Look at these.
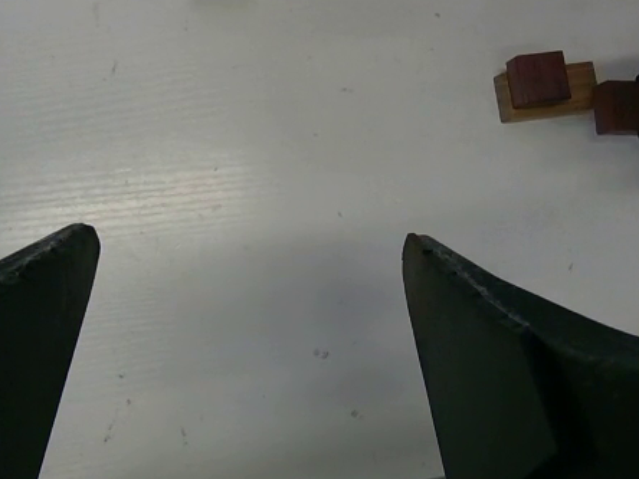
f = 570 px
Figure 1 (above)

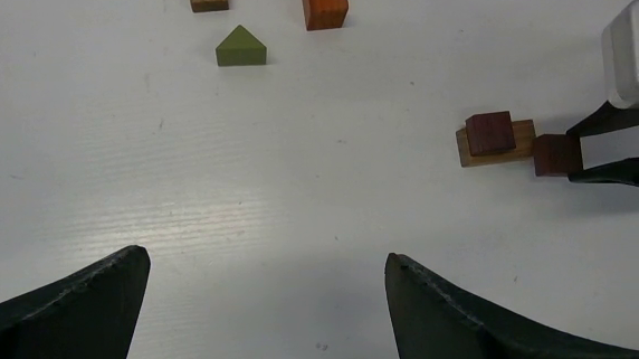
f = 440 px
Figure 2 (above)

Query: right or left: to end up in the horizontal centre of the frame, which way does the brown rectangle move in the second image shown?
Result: left
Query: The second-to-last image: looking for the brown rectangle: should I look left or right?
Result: right
